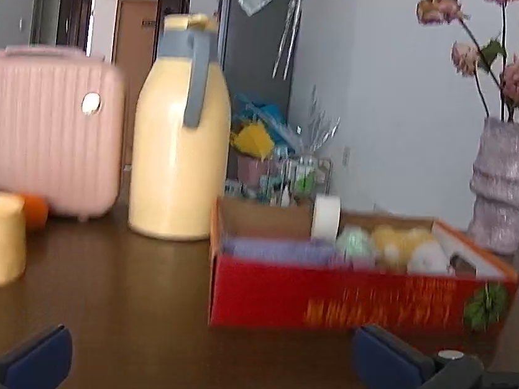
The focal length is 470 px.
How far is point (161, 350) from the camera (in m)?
0.372
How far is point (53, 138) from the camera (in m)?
0.632
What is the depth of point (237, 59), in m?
3.121
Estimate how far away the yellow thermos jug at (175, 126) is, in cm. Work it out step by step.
Real size ≈ 13.2 cm
Edge pixels: (134, 123), (229, 130)
Apparent size = sqrt((229 - 134)^2 + (130 - 123)^2) = 95 px
Distance from the camera = focal length * real size / apparent size = 470 * 13.2 / 95 = 65.3 cm
